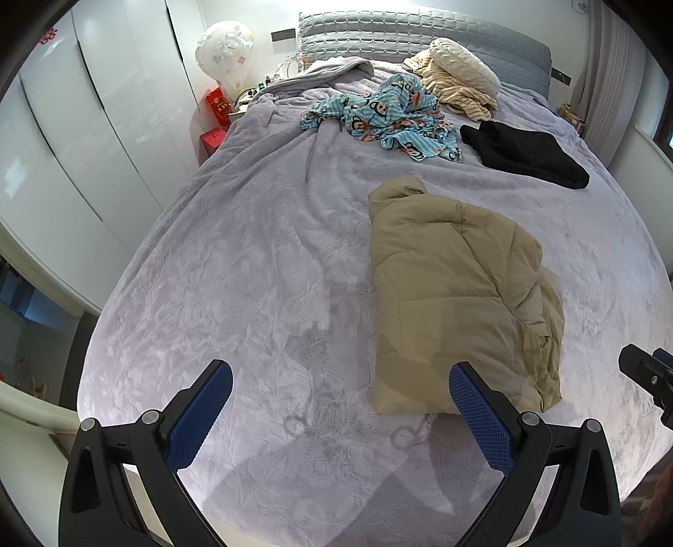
**Need depth of point (200,306) from the camera.
A: 79 centimeters
B: 149 centimeters
C: 42 centimeters**
C: 42 centimeters

**Point (427,335) from point (182,209), distance?
A: 61 centimeters
B: 128 centimeters**
A: 61 centimeters

**Nearer to camera: point (261,421), or point (494,366)?
A: point (261,421)
B: point (494,366)**
B: point (494,366)

**Does the camera see point (427,335) from a shorter distance than point (182,209)?
A: No
B: Yes**
B: Yes

**Estimate the camera's range to point (322,132).
A: 147 centimeters
B: 70 centimeters**
B: 70 centimeters

**How far does the camera sit from point (184,354)?
A: 18 centimeters
B: 37 centimeters
C: 52 centimeters
D: 26 centimeters**
B: 37 centimeters

